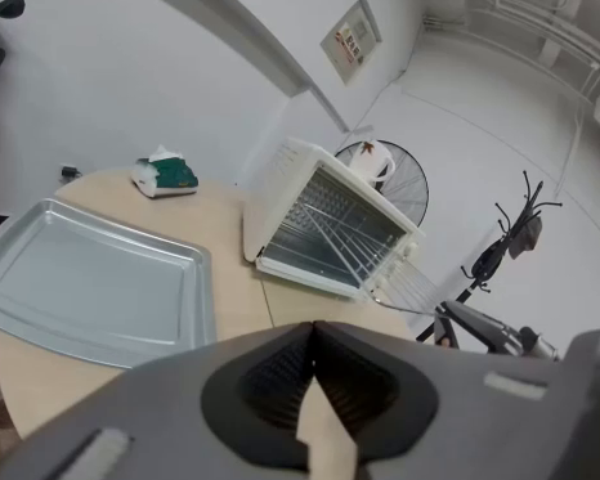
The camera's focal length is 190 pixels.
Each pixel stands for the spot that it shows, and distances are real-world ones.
Estimate the distance that separates the spot at pixel [201, 135] and the spot at pixel [193, 138]. Tell me briefly. -> Approximately 5.0 centimeters.
Range to the spot at pixel [169, 233]? Tell me briefly. -> Approximately 33.1 centimeters.
depth check: the spot at pixel [201, 135] vs the spot at pixel [384, 192], which is farther
Answer in a sentence. -> The spot at pixel [384, 192] lies farther out.
How far into the scene is the spot at pixel [193, 138], counting from the camera? Answer in a sentence. -> The camera is 97.6 centimeters from the spot at pixel [193, 138].
